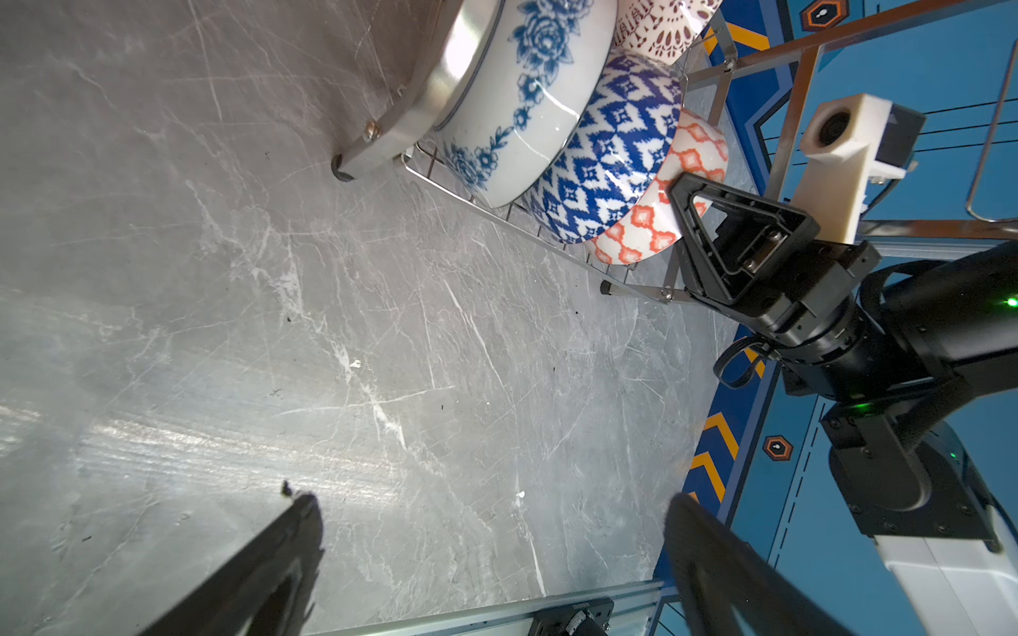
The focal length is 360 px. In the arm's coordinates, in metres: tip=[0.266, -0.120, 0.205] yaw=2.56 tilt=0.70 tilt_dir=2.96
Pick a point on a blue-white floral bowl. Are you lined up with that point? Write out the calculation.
Blue-white floral bowl: at (503, 131)
Spot straight below the gripper: (315, 341)
Offset right in the picture: about 0.058 m
Offset up in the picture: about 0.110 m
Picture right, in the arm's axes = (cos(yaw), sin(yaw)) = (cos(2.56), sin(2.56)) = (-0.836, 0.549)
Picture up, in the arm's axes = (-sin(yaw), cos(yaw)) = (-0.549, -0.836)
Move = offset right * picture right + offset up * picture up = 0.058 * (-0.836, 0.549) + 0.110 * (-0.549, -0.836) = (-0.109, -0.060) m
New position = tip + move = (0.266, -0.120) + (-0.109, -0.060) = (0.157, -0.180) m
Distance to move = sqrt((-0.109)^2 + (-0.060)^2) = 0.124 m
Lined up (within 0.02 m)? 0.124 >= 0.02, so no
